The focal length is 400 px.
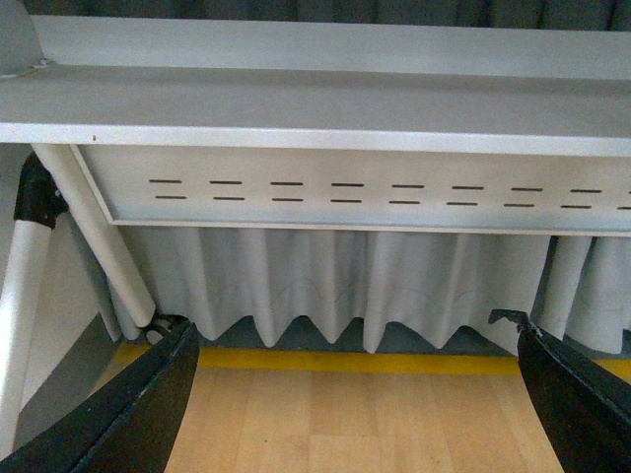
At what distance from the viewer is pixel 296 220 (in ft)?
1.998

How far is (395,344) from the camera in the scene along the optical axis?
85.9cm

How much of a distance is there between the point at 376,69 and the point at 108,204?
0.446 meters

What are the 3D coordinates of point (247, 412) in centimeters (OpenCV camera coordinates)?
(-12.4, 31.4, 72.2)

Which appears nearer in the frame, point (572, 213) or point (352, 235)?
point (572, 213)

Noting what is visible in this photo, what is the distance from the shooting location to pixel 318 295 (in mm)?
795

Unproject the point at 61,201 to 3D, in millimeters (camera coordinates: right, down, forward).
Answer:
(-366, -59, 563)

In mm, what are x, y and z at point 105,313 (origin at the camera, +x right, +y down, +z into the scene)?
(-415, 142, 772)

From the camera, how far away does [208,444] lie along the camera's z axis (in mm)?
669

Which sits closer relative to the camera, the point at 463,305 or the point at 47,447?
the point at 47,447

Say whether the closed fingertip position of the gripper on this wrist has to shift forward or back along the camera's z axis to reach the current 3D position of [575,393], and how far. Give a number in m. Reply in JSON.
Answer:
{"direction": "back", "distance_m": 0.024}

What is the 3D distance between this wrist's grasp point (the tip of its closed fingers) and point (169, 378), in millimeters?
45

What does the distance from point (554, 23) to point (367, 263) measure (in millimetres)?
475

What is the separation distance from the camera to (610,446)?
7.0 centimetres

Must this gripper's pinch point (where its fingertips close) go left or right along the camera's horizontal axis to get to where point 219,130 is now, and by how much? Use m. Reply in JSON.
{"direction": "left", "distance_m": 0.100}

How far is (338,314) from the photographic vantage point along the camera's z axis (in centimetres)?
80.6

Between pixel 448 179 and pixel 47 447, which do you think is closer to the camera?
pixel 47 447

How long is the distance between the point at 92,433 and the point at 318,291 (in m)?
0.729

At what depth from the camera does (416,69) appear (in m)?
0.572

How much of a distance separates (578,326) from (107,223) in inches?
34.14

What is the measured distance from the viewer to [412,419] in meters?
0.720

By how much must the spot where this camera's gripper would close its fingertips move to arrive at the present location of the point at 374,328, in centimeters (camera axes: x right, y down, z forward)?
(10.9, 15.1, 68.5)

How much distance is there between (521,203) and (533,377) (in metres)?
0.570

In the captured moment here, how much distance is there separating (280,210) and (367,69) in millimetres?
243

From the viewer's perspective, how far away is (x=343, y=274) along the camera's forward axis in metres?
0.770

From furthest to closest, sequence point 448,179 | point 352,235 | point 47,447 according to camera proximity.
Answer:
point 352,235 → point 448,179 → point 47,447

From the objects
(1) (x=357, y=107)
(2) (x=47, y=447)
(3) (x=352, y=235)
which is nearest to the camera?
(2) (x=47, y=447)
